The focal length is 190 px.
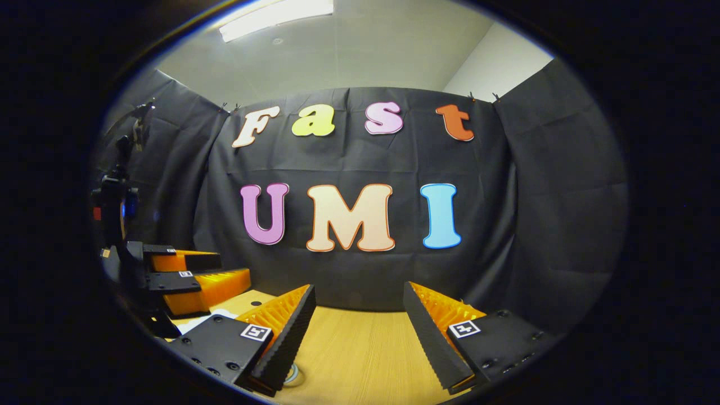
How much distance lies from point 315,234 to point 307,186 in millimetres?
241

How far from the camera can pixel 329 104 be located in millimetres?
864

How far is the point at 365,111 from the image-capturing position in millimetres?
830

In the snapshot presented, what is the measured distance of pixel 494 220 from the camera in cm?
64.9

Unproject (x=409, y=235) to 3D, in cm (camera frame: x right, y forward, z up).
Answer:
(19.4, 70.4, -13.0)

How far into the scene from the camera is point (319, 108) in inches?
33.94

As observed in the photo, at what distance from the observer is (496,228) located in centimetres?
64.4

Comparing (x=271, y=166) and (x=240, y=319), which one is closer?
(x=240, y=319)

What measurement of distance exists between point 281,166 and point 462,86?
2.024 meters

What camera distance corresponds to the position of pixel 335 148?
801 millimetres

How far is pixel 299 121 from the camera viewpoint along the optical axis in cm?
85.3

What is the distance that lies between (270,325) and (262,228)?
2.609 feet

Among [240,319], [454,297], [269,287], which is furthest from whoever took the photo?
[269,287]

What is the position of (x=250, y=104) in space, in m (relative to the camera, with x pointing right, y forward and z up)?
(-0.837, 0.940, 0.870)

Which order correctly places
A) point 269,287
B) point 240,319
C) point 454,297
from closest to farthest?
1. point 240,319
2. point 454,297
3. point 269,287

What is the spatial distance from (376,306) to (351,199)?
0.560 m

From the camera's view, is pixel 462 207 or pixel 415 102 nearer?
pixel 462 207

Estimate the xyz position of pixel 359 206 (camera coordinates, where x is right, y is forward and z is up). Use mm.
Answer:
(-10, 746, 2)

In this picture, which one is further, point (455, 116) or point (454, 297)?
point (455, 116)

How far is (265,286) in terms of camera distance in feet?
2.455

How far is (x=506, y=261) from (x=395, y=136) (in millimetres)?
880

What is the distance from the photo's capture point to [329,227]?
2.444 ft

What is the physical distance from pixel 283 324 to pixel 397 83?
2766mm
